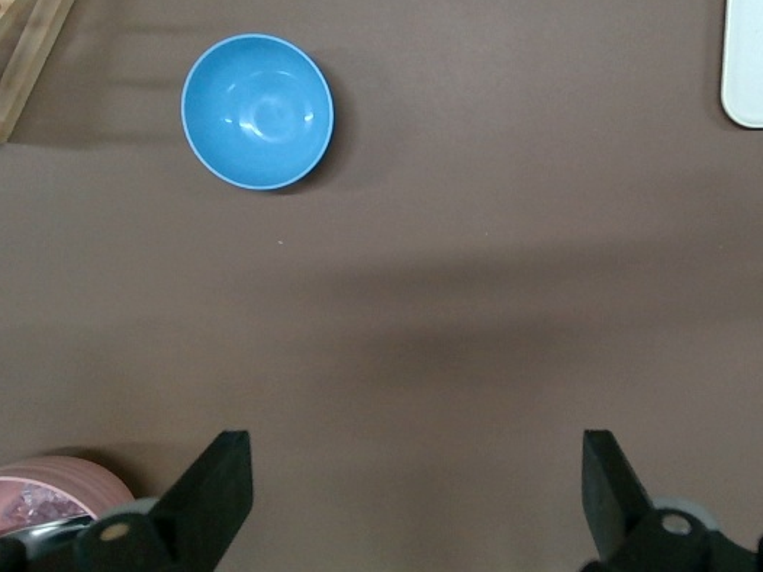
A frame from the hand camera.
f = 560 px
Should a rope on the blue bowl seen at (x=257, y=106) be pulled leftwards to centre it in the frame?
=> no
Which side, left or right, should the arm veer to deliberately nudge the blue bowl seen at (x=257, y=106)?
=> left
